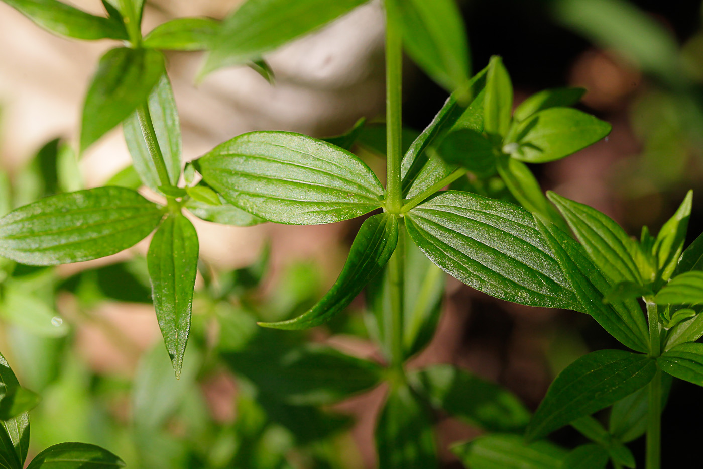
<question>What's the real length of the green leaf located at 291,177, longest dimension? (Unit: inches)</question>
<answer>1.5 inches.</answer>
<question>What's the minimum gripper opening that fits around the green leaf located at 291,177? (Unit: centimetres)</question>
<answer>1.8 centimetres.</answer>
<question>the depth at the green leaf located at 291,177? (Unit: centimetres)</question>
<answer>15.3 centimetres.</answer>
